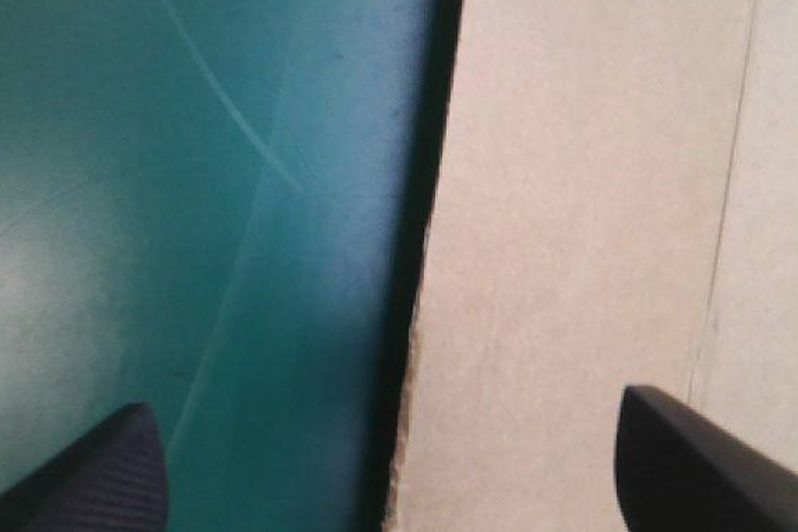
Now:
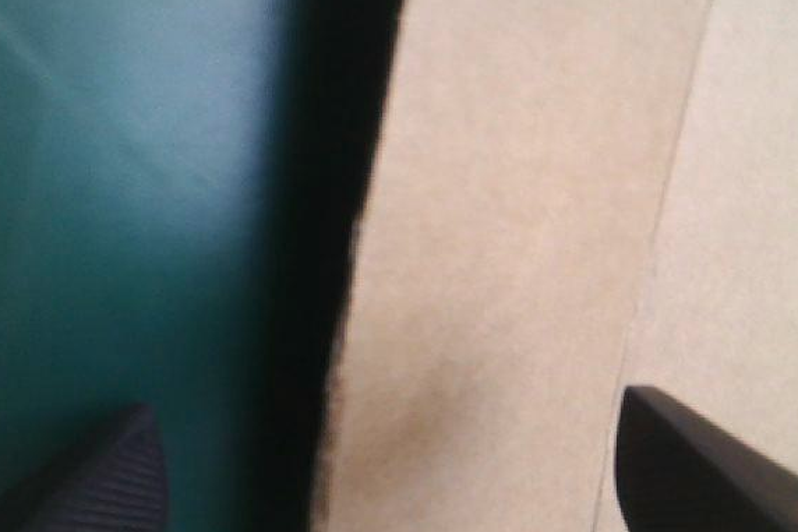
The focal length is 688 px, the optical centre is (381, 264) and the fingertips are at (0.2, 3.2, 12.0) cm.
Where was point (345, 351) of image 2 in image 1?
[419, 312]
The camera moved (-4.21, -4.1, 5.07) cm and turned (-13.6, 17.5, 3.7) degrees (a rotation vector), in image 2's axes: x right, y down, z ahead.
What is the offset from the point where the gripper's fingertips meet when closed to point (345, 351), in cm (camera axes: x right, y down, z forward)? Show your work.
In image 1: (419, 312)
Lens distortion: small
Corrected for the turn = (419, 312) rotated by (13.6, -17.5, -3.7) degrees = (201, 150)
Disparity in y = 150 − 351 = -201 px
Pixels from centre = 150 − 264 = -114 px
Depth = (focal length × move down − pixels from centre × move ahead) / disparity = (688 × (-4.1) − (-114) × 5.07) / (-201) = (-2820.8 − (-577.98)) / (-201) = -2242.82 / (-201) = 11.2 cm
Right of the camera = (x − centre x) × depth / focal length = (345 − 381) × 11.2 / 688 = -0.6 cm
Down from the camera = (y − centre y) × depth / focal length = (351 − 264) × 11.2 / 688 = 1.4 cm
From the fingertips = (right, down, depth) − fingertips = (-0.6, 1.4, 11.2) − (0.2, 3.2, 12.0) = (-0.8, -1.8, -0.8) cm
Between the fingers? no
